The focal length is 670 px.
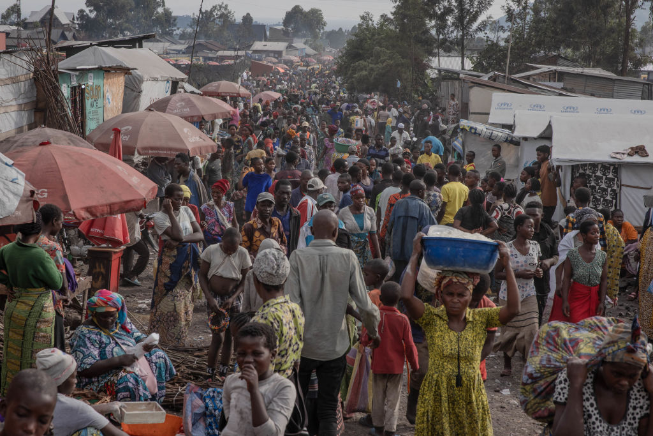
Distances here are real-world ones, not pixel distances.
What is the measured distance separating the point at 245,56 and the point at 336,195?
2268 inches

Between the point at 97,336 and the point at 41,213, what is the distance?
4.75 ft

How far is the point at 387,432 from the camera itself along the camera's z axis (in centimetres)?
536

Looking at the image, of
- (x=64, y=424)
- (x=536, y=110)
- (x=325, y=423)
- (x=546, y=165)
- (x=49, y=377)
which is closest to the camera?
(x=49, y=377)

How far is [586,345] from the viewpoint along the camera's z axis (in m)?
3.01

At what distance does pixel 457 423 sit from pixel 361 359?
1777mm

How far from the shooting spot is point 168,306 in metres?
6.61

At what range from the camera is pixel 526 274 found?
21.4 feet

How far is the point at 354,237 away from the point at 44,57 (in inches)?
222

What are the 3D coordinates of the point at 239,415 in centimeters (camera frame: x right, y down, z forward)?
(-41, 94, 321)

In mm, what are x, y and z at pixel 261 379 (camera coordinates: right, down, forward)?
(-321, 791, 3301)

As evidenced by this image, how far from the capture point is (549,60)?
32.6 m

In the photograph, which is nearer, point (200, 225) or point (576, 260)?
point (576, 260)

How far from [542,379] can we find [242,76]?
43306 millimetres

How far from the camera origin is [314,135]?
59.0 ft

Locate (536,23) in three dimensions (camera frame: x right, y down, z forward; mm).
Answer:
(10692, -9865, 34250)

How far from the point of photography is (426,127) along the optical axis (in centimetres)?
2506

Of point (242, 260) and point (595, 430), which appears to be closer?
point (595, 430)

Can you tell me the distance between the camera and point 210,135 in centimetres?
1966

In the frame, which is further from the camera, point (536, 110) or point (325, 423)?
point (536, 110)

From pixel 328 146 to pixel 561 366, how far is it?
1292 centimetres

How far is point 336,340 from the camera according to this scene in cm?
452

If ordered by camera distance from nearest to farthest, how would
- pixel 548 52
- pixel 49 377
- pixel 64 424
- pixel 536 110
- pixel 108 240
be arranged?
pixel 49 377 → pixel 64 424 → pixel 108 240 → pixel 536 110 → pixel 548 52
